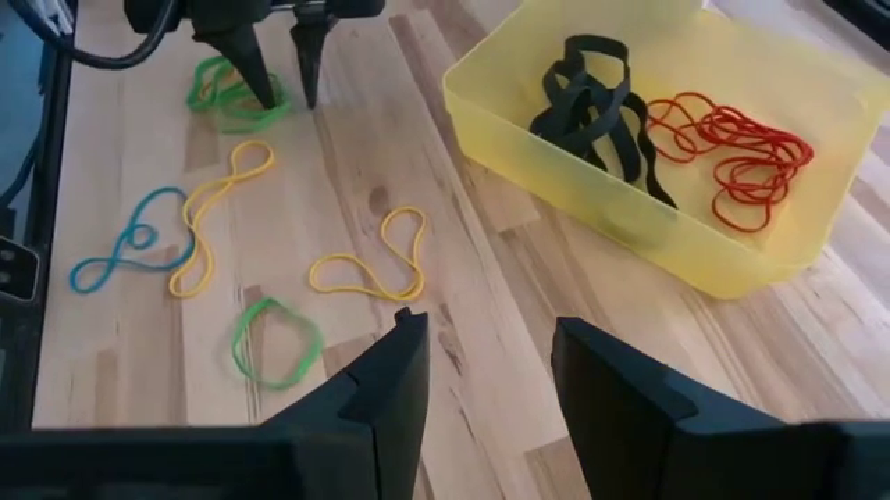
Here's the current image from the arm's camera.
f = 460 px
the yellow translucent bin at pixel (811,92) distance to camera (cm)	35.2
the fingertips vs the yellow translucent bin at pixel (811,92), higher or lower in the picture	lower
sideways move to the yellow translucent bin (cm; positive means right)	26.9
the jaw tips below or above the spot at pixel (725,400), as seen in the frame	above
